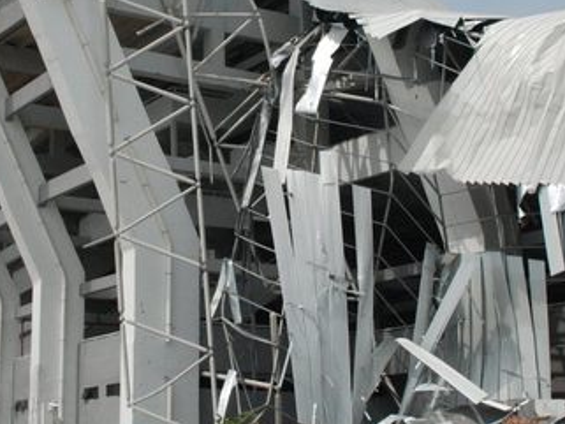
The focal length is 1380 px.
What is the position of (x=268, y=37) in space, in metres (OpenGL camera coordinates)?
(-0.38, 4.71, -37.08)

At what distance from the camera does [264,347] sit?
35.1 m

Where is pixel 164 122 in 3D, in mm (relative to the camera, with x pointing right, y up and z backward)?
(-2681, 2041, -31198)

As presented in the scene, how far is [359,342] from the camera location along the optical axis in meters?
29.9

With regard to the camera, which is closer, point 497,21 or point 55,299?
point 497,21

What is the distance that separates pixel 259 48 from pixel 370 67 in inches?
281

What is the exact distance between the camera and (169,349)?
104 feet

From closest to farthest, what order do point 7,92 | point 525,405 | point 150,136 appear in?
1. point 525,405
2. point 150,136
3. point 7,92

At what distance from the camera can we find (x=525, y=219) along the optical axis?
103 feet

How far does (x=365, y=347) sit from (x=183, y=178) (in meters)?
5.60

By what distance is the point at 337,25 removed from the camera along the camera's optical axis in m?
31.1

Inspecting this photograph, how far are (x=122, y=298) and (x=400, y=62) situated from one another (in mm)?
8332

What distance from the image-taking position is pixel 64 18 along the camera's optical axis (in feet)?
103

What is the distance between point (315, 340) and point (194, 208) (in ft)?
26.5

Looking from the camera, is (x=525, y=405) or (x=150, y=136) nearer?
(x=525, y=405)

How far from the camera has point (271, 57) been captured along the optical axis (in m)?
32.8

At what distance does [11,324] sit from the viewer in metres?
40.1

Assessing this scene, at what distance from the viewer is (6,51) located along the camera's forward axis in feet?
125

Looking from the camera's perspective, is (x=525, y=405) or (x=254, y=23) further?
(x=254, y=23)

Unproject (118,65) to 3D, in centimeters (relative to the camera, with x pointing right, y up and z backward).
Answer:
(-370, 330, -3092)

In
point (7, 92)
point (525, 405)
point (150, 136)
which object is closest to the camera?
point (525, 405)

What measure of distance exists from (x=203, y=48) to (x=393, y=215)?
6.73 m

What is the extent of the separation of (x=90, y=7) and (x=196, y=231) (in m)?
6.23
